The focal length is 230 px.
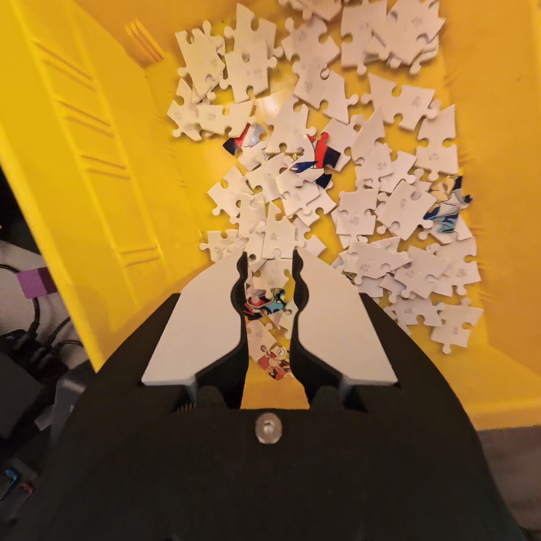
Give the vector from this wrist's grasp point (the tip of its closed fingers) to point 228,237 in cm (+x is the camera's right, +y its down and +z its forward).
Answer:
(-3.2, -1.5, 2.6)

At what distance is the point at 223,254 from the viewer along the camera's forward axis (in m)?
0.171

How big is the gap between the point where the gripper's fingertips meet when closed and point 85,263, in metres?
0.092

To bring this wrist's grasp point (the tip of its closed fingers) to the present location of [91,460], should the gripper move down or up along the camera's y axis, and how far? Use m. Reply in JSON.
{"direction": "down", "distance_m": 0.050}

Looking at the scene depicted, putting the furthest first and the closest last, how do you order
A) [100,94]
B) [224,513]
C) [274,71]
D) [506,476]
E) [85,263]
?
[506,476] > [274,71] > [100,94] > [85,263] > [224,513]

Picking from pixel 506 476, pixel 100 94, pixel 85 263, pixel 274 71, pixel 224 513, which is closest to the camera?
pixel 224 513

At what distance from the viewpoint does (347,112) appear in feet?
0.470

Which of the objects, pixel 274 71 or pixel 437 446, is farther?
pixel 274 71

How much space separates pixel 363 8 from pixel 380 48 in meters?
0.024

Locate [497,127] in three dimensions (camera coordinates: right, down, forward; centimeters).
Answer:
(11.5, -7.3, 11.5)

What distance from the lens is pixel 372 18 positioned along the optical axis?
13.2 cm

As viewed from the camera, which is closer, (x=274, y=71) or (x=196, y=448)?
(x=196, y=448)

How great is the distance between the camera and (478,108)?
12.1 cm

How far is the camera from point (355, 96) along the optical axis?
14.0cm

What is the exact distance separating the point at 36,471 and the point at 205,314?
302mm

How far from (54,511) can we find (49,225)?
0.288 ft

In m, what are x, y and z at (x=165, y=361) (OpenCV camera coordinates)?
(-0.031, 0.027, 0.066)

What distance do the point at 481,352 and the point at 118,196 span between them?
24.5 cm

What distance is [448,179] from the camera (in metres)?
0.141

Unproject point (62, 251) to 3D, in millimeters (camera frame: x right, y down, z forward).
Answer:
(-80, -7, 88)

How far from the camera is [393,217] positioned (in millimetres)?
150

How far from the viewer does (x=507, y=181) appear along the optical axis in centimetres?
11.8

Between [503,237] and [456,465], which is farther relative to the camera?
[503,237]

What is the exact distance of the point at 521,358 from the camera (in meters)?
0.137

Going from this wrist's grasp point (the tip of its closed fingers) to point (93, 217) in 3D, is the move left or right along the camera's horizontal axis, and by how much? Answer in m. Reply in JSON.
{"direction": "left", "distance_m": 0.080}

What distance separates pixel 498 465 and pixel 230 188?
36.0 cm

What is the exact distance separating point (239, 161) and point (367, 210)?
0.312ft
